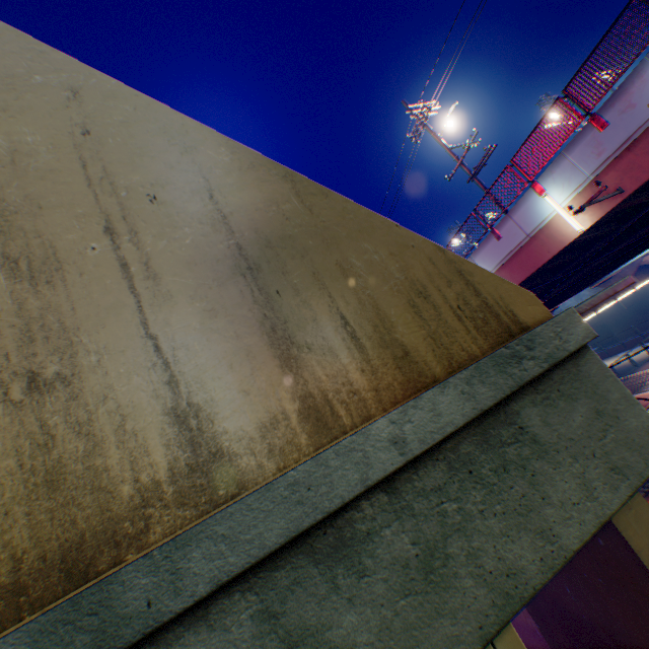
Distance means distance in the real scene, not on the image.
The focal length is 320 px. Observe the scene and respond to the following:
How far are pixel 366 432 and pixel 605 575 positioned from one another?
1.66m

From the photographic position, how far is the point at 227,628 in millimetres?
971

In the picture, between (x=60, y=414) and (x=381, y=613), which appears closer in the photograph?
(x=381, y=613)

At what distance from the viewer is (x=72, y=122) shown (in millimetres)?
1846

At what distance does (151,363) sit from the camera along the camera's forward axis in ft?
4.32

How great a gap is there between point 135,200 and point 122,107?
2.54ft

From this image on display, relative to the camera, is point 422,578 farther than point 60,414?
No

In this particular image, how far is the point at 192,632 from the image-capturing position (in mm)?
954

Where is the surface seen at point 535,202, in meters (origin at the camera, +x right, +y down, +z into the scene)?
(8.10, -4.68, 12.43)

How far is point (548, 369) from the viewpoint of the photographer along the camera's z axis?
5.17 feet

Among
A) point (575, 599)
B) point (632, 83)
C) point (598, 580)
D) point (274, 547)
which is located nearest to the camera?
point (274, 547)

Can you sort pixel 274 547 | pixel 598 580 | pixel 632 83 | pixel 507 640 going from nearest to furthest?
pixel 274 547 < pixel 507 640 < pixel 598 580 < pixel 632 83

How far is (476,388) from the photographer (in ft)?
4.53

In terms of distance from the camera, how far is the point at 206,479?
1.17m

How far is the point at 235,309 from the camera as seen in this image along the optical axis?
1486 mm

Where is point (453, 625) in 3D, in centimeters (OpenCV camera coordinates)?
(42, 99, 106)

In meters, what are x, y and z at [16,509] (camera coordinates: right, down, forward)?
(-0.99, 0.59, 1.04)

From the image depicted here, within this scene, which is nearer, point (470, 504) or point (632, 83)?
point (470, 504)

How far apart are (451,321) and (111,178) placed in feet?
6.32

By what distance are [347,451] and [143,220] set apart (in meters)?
1.46

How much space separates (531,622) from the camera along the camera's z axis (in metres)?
2.84

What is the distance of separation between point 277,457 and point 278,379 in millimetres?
307

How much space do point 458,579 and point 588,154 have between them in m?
13.9
